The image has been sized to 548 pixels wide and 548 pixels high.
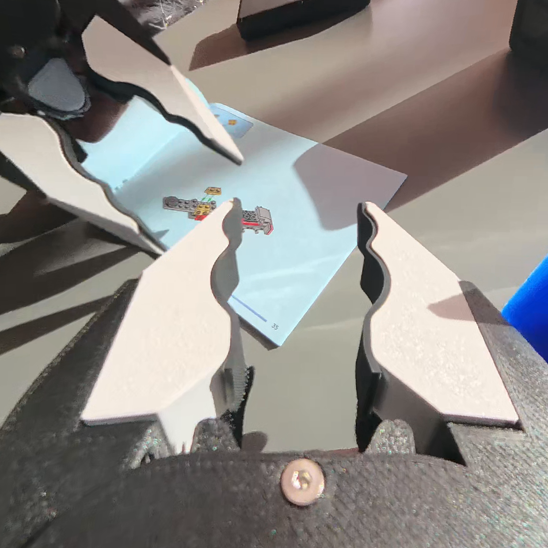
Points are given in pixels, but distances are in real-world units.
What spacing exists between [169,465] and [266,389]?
0.411 feet

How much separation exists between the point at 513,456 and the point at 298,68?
315 millimetres

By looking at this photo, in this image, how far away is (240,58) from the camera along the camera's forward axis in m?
0.33

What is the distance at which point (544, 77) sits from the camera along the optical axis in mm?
204

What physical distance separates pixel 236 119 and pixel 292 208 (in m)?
0.11

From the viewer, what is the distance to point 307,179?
9.04 inches

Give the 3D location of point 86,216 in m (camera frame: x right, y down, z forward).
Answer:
(-0.100, -0.033, 0.199)

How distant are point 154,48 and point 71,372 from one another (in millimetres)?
181

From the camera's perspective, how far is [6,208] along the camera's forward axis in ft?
1.09

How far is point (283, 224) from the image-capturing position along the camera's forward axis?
219 millimetres

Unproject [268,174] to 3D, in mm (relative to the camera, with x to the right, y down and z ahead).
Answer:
(-2, -71, 243)

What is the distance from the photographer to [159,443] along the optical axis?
6.8cm

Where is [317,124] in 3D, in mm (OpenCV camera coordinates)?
(33, -113, 251)

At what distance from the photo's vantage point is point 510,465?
0.06 m

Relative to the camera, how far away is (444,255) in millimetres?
176

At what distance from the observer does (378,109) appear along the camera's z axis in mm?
239

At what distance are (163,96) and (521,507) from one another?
0.21m

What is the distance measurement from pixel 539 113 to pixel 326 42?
190 mm
